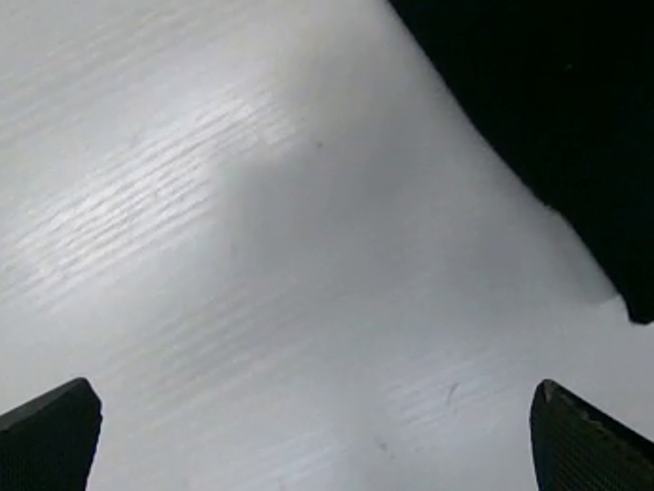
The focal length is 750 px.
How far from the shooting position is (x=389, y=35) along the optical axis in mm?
278

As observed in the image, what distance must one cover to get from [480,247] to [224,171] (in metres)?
0.103

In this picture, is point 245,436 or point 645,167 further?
point 245,436

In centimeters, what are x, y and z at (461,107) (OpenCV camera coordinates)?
(5.0, -5.1, 28.2)

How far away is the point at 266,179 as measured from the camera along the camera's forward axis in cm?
28.6

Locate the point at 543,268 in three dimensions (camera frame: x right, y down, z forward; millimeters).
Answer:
(85, 9, 293)

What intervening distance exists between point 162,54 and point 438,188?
114mm

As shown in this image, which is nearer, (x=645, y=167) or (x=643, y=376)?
(x=645, y=167)

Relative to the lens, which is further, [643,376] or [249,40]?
[643,376]

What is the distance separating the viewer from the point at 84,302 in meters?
0.294

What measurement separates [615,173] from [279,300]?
137mm

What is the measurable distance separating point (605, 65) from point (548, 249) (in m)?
0.071

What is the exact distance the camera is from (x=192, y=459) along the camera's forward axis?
1.002 feet

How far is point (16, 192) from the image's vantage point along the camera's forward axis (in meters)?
0.287

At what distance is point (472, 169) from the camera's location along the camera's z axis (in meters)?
0.286

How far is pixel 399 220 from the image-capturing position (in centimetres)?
28.9

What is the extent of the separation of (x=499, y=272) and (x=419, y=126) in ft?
0.213

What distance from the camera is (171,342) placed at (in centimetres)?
29.7

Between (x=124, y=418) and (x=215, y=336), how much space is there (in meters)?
0.052

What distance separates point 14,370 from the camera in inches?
11.75

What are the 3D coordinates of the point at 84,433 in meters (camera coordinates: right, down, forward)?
(-0.046, 0.036, 0.140)
